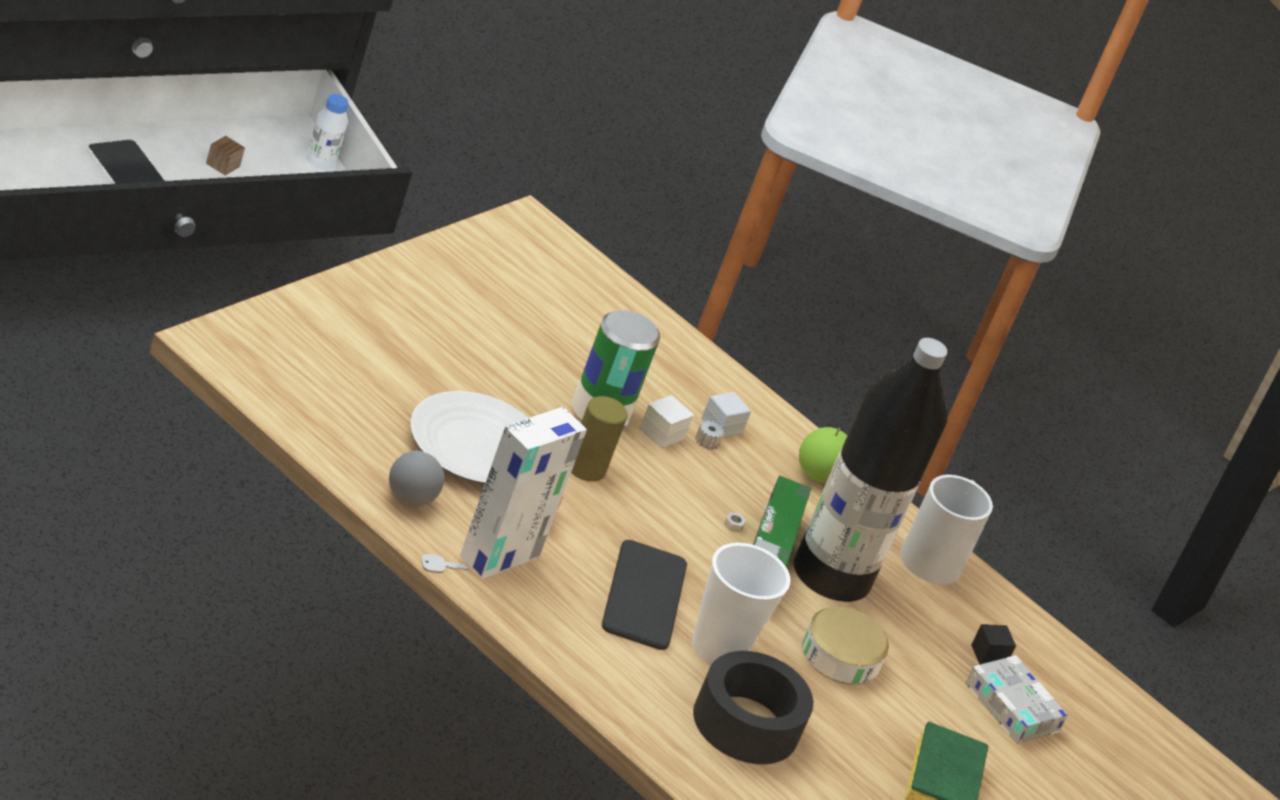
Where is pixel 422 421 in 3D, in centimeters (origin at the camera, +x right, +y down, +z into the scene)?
(-22.8, 2.3, 338.8)

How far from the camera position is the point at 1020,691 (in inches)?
130.41

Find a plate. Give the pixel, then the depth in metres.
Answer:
(463, 430), 3.412 metres

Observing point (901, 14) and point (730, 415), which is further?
point (901, 14)

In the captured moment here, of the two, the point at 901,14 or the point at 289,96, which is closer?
the point at 289,96

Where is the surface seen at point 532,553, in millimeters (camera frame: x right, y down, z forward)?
(-109, 156, 3277)

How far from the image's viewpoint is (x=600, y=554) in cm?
332.6

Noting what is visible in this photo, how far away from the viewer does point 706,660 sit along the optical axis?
10.637ft

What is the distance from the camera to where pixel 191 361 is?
3374mm

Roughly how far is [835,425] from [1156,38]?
158.8cm

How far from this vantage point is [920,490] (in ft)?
15.30

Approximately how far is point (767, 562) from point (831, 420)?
1523mm

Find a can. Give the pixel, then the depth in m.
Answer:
(618, 361), 3.429 m

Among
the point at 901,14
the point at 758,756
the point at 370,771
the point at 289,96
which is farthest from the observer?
the point at 901,14

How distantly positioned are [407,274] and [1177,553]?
1588 millimetres

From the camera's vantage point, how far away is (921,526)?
3.43m

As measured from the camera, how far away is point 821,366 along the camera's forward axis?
4.84 metres

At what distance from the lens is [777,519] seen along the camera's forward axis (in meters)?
3.38

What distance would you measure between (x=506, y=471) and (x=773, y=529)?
341mm
